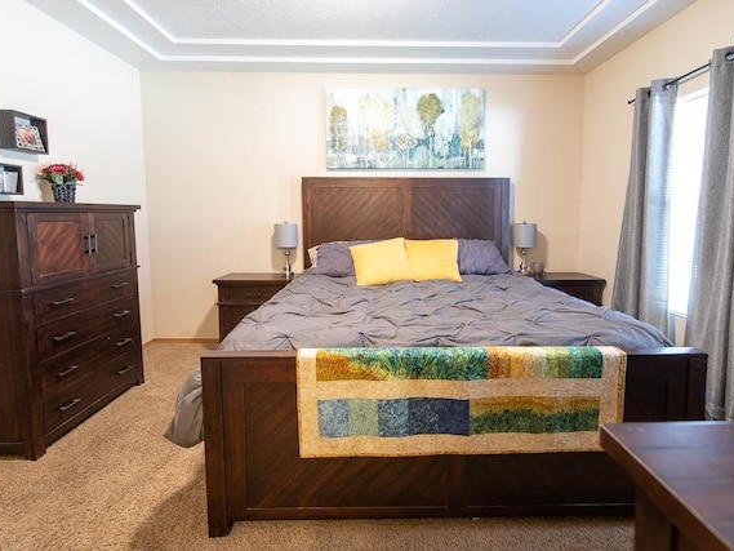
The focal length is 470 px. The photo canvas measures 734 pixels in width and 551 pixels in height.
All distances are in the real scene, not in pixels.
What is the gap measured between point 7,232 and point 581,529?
9.10 feet

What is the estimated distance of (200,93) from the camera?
4150 millimetres

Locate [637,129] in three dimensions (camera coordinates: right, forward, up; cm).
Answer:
(187, 331, 101)

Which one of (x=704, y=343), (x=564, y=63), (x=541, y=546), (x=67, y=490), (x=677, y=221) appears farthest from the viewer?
(x=564, y=63)

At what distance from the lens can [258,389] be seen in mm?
1670

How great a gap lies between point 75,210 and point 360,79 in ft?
8.54

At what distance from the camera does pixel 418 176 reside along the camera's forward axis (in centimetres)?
426

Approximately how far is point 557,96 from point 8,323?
4405mm

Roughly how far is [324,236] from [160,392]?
6.02 ft

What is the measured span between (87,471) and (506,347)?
201 cm

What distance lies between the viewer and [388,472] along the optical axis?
67.8 inches

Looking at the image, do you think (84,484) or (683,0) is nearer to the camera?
(84,484)

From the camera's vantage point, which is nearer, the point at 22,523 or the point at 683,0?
the point at 22,523

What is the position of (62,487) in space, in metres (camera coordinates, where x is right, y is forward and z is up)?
(-1.36, 2.08, -0.94)

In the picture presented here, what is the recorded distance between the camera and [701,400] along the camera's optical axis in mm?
1704

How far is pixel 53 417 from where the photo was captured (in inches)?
96.6

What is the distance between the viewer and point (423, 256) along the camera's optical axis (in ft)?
12.0

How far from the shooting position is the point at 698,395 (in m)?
1.70

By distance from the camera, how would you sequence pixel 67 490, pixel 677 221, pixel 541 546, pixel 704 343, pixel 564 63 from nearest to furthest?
pixel 541 546 → pixel 67 490 → pixel 704 343 → pixel 677 221 → pixel 564 63

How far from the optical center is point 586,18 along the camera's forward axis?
3.25 metres

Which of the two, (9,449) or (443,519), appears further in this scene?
(9,449)

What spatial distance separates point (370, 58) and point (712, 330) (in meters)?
3.05

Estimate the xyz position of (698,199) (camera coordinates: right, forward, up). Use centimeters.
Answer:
(192, 277, 44)
